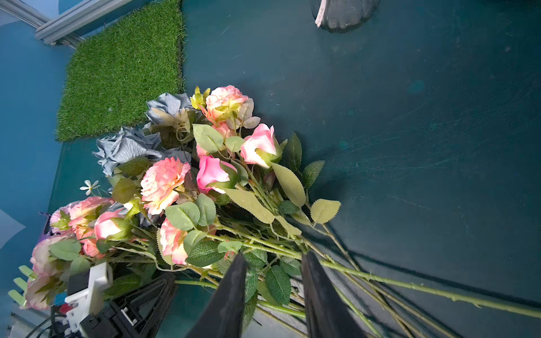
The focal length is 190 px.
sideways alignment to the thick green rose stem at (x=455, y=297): 7.6 in to the right.
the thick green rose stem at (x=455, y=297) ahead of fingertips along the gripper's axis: 2.4 in.
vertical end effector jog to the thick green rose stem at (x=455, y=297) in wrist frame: 5.0 in down.
